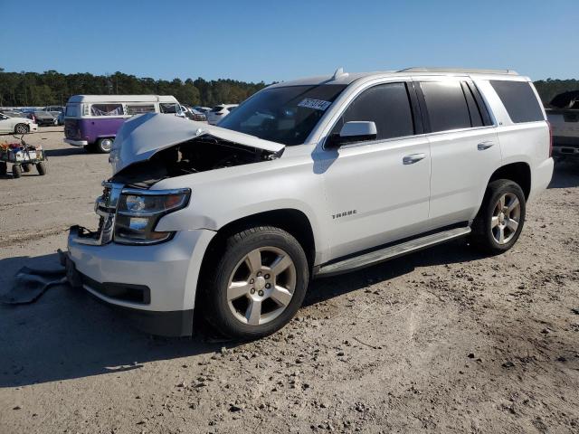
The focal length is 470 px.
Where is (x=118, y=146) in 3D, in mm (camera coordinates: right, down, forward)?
(-1301, -535, 3568)

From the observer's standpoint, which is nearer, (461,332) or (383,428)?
(383,428)

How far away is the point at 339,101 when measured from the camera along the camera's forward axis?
12.7ft

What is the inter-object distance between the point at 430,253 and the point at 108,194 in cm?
369

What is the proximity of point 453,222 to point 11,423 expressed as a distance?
4019 millimetres

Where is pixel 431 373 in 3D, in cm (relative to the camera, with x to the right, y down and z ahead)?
(93, 102, 305)

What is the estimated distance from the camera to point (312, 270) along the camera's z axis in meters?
3.77

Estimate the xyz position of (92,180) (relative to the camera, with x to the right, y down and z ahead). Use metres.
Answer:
(-4.71, -0.88, 11.20)

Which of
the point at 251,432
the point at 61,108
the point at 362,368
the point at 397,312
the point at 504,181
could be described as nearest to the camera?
the point at 251,432

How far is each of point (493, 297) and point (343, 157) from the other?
6.34 feet

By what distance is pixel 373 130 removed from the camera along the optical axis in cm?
353

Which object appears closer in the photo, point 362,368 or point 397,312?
point 362,368

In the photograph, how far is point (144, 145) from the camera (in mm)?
3270

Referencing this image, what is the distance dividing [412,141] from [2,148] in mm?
12071

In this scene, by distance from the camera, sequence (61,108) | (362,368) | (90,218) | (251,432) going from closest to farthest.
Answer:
(251,432), (362,368), (90,218), (61,108)

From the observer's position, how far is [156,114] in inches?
149

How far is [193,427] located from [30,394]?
1.11m

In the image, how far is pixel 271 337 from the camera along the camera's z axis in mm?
3566

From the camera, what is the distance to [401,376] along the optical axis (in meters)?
3.03

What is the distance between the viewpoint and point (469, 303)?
13.5 feet

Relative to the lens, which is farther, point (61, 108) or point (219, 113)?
point (61, 108)

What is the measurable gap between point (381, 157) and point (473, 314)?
1523mm

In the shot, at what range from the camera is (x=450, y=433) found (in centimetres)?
248
